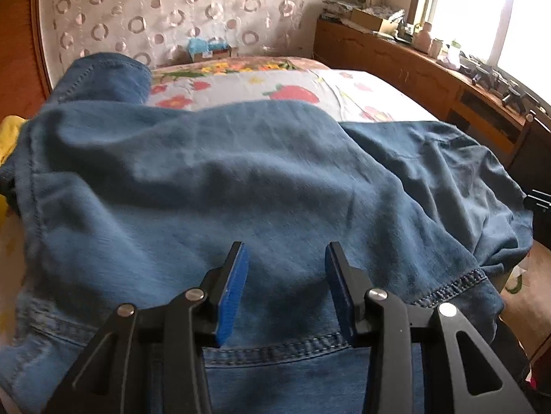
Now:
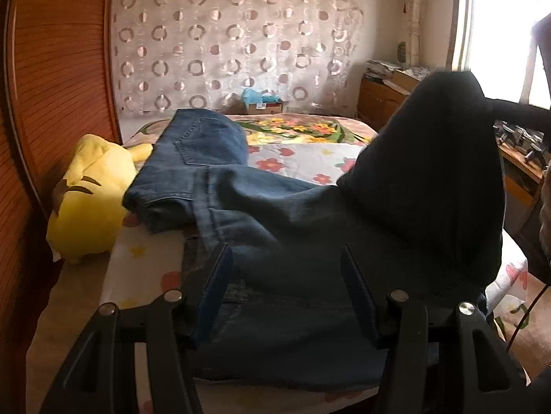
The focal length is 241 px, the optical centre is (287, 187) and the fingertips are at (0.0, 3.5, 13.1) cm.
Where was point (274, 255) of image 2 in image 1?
[102, 244]
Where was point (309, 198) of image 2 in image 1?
[174, 133]
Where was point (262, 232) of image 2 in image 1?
[87, 203]
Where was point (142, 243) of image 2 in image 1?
[13, 236]
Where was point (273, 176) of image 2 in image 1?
[131, 110]
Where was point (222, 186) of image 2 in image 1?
[49, 137]
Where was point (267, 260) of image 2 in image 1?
[87, 255]
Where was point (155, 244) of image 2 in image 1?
[20, 235]
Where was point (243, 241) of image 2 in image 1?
[61, 221]
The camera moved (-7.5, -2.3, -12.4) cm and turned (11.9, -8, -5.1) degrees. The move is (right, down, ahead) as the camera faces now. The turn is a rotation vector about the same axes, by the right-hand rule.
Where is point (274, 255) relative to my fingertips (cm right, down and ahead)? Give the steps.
Match in image 1: (102, 244)
Lens distortion: too large to triangulate
Estimated depth ≈ 21.8 cm
Right of the camera ≈ -1.2 cm
Down from the camera ≈ 6.4 cm
Offset = (right, down, depth) − fingertips = (-1.2, 6.4, 21.8) − (0.0, 3.5, 13.1) = (-1.2, 2.9, 8.7) cm
Is that point where the fingertips would close? no
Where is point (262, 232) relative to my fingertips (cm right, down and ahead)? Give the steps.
Match in image 1: (87, 203)
Lens distortion: too large to triangulate
Estimated depth ≈ 23.7 cm
Right of the camera ≈ -2.6 cm
Down from the camera ≈ 4.5 cm
Offset = (right, down, depth) − fingertips = (-2.6, 4.5, 23.7) − (0.0, 3.5, 13.1) = (-2.6, 1.0, 10.6) cm
Is that point where the fingertips would close? no
